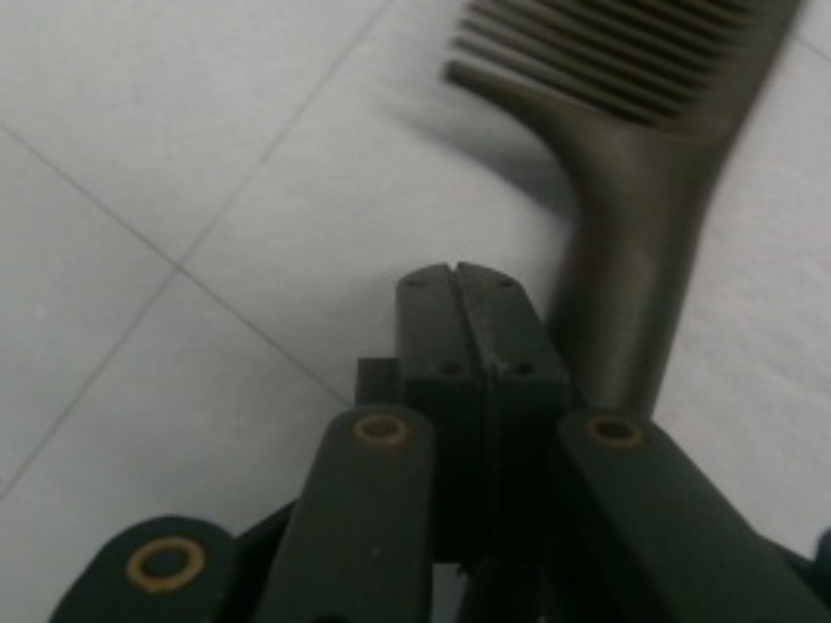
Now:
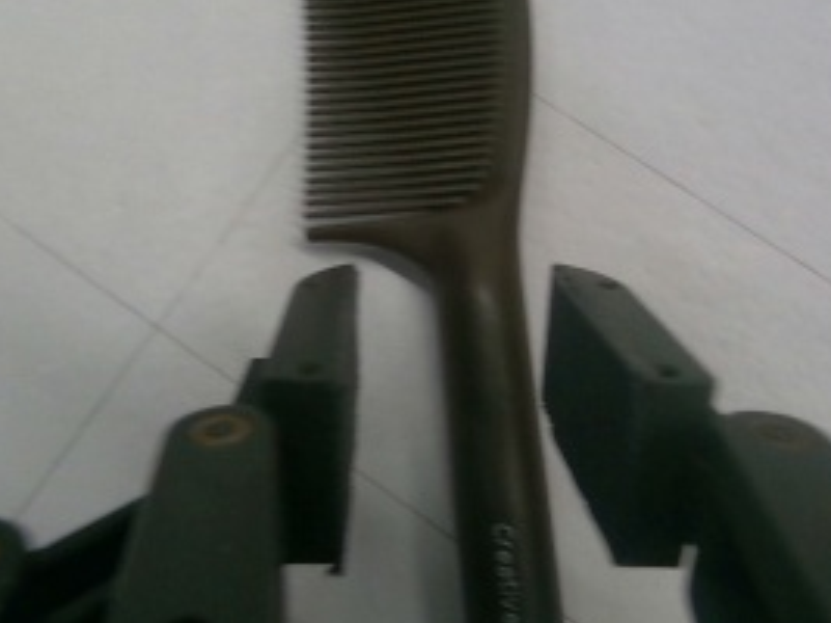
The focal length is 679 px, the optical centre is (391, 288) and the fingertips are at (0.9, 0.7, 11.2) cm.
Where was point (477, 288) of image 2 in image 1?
[630, 242]
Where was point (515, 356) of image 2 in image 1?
[658, 320]
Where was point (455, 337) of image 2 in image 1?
[579, 272]
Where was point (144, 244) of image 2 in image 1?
[165, 157]
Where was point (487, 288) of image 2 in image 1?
[644, 246]
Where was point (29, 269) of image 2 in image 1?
[20, 183]
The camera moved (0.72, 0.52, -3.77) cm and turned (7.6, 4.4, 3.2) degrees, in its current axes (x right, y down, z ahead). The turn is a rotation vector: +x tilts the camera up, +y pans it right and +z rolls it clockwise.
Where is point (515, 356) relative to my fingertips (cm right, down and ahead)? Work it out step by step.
Same point in image 1: (658, 320)
Lens distortion: small
Corrected for the turn = (658, 320) rotated by (-7.6, -4.4, -3.2) degrees = (606, 396)
Shift in x = 606 − 515 = 91 px
Pixels from centre = 606 − 391 = 215 px
Depth = (focal length × move right − pixels from centre × move ahead) ÷ shift = (679 × 0.72 − 215 × (-3.77)) ÷ 91 = (488.88 − (-810.55)) ÷ 91 = 1299.43 ÷ 91 = 14.3 cm
Right of the camera = (x − centre x) × depth ÷ focal length = (515 − 391) × 14.3 ÷ 679 = 2.6 cm
Down from the camera = (y − centre y) × depth ÷ focal length = (356 − 288) × 14.3 ÷ 679 = 1.4 cm
From the fingertips = (right, down, depth) − fingertips = (2.6, 1.4, 14.3) − (0.9, 0.7, 11.2) = (1.7, 0.7, 3.1) cm
Would closing now pinch that exact spot? no
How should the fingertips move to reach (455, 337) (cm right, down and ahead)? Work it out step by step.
Same point in image 1: (579, 272)
Lens distortion: small
Corrected for the turn = (579, 272) rotated by (-7.6, -4.4, -3.2) degrees = (526, 353)
Shift in x = 526 − 455 = 71 px
Pixels from centre = 526 − 391 = 135 px
Depth = (focal length × move right − pixels from centre × move ahead) ÷ shift = (679 × 0.72 − 135 × (-3.77)) ÷ 71 = (488.88 − (-508.95)) ÷ 71 = 997.83 ÷ 71 = 14.1 cm
Right of the camera = (x − centre x) × depth ÷ focal length = (455 − 391) × 14.1 ÷ 679 = 1.3 cm
Down from the camera = (y − centre y) × depth ÷ focal length = (337 − 288) × 14.1 ÷ 679 = 1.0 cm
From the fingertips = (right, down, depth) − fingertips = (1.3, 1.0, 14.1) − (0.9, 0.7, 11.2) = (0.4, 0.3, 2.9) cm
Would closing now pinch that exact spot? no
